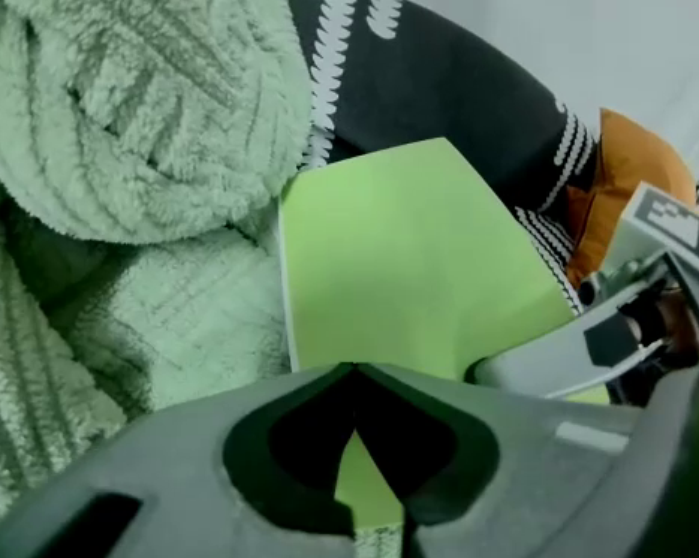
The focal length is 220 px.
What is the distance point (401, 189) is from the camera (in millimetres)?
149

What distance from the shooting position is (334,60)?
0.22m

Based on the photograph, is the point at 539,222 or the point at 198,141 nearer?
the point at 198,141

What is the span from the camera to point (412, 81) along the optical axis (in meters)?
0.26

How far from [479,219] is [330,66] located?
286 mm

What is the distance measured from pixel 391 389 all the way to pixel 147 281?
135 mm

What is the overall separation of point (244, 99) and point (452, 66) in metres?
0.37

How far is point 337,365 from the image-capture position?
0.346 ft

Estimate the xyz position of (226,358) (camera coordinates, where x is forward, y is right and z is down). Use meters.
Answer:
(0.116, -0.068, 0.046)

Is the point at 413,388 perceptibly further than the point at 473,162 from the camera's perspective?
No

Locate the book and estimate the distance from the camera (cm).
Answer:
[398,267], 13.5 cm

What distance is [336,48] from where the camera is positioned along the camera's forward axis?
0.693 feet

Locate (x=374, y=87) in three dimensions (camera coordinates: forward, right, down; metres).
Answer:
(0.257, 0.036, -0.275)

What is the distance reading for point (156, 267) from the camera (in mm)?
105

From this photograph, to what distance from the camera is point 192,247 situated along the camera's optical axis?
4.69 inches

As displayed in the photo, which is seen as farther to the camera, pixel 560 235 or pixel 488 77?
pixel 560 235

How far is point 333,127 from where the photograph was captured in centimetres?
28.4

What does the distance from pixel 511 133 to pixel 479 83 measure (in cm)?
13.5
